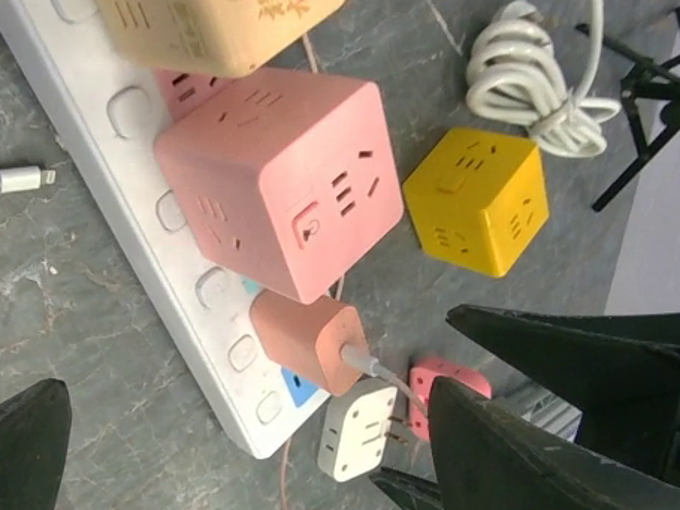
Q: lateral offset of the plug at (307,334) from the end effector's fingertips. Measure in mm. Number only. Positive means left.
-25
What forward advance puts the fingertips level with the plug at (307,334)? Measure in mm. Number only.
84
